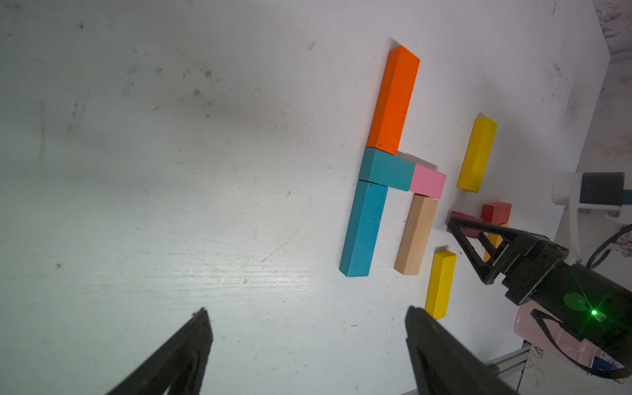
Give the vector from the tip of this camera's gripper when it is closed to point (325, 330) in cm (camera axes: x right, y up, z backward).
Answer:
(1.3, -8.4, -13.7)

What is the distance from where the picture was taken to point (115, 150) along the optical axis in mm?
131

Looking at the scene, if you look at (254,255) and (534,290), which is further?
(534,290)

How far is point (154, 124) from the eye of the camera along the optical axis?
0.449ft

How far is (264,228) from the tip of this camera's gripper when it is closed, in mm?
98

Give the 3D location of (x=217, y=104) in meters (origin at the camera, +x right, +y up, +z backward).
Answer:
(-0.065, 0.057, -0.150)

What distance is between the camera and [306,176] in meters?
0.191

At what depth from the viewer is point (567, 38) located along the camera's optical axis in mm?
388

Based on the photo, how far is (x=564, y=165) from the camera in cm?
48.5

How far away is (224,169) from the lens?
0.524 ft

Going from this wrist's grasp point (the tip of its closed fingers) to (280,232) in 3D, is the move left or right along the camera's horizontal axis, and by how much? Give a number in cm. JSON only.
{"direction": "left", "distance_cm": 2.8}

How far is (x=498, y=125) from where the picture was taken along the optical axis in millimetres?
325

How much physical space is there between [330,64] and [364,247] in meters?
0.160

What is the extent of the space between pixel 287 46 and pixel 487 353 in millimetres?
634

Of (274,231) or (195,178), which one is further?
(274,231)

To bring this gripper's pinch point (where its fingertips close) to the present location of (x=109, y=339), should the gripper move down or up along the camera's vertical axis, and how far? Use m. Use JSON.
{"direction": "down", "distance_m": 0.039}

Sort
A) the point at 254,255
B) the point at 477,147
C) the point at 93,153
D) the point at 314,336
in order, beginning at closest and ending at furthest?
the point at 93,153, the point at 254,255, the point at 314,336, the point at 477,147

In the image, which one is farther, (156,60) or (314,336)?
(314,336)

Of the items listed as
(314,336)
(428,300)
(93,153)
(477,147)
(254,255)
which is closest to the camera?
(93,153)

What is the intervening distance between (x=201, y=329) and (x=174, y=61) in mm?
142

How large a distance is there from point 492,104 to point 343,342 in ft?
1.159

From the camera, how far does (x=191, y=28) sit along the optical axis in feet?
0.449

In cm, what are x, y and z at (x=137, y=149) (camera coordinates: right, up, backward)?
(-10.7, 2.6, -13.5)

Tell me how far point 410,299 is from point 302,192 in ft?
0.718

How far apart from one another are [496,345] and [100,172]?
2.300ft

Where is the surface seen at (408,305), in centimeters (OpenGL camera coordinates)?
(12.7, -13.8, -29.4)

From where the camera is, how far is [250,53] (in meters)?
0.154
